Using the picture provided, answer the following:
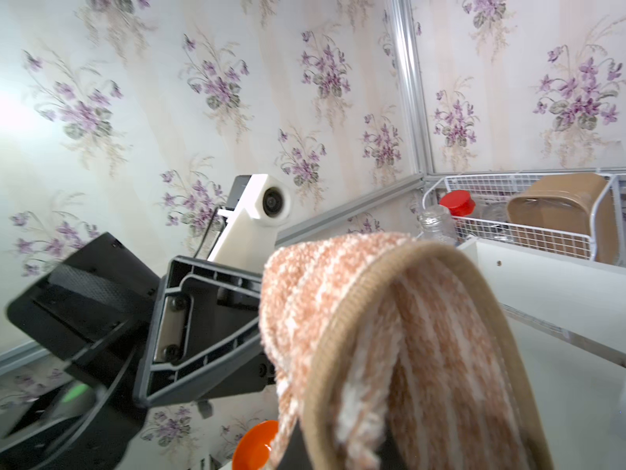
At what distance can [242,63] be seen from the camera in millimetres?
501

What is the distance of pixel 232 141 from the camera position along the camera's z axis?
1.704 ft

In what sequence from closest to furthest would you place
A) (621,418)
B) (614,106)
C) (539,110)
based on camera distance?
(621,418)
(614,106)
(539,110)

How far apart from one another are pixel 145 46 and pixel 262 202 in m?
0.426

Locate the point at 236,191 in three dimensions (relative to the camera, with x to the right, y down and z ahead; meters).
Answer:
(-0.058, -0.031, 0.210)

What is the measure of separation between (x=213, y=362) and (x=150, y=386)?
31 mm

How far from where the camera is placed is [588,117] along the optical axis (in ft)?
1.268

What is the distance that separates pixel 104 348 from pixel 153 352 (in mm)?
105

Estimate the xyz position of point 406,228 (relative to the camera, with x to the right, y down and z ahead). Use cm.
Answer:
(27.2, -1.7, 73.5)

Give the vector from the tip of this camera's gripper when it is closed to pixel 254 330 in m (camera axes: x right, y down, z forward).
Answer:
(-0.034, -0.012, 0.021)

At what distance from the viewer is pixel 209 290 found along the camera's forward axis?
140 mm

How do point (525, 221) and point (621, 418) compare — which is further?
point (525, 221)

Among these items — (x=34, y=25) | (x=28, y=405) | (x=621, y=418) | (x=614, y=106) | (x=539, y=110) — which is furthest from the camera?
(x=539, y=110)

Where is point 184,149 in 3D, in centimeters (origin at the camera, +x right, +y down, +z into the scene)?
(-22.6, -14.2, 49.0)

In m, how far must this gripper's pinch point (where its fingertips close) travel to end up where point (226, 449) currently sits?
0.711

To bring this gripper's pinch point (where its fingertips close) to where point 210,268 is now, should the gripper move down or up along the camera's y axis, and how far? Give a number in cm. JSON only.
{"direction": "up", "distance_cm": 3.5}

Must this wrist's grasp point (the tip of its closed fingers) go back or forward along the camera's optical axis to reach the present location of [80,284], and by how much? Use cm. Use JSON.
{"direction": "forward", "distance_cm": 8.6}

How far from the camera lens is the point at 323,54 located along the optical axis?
1.826 feet

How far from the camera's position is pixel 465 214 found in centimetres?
53.0

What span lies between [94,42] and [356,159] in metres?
0.489

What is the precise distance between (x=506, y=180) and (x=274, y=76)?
0.497m

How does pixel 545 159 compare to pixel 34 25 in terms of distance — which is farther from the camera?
pixel 545 159

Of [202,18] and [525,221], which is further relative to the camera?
[202,18]

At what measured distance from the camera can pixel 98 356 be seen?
0.196m

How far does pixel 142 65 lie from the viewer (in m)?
0.446

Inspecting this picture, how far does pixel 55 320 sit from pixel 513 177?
64.2 cm

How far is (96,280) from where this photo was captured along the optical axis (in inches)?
7.24
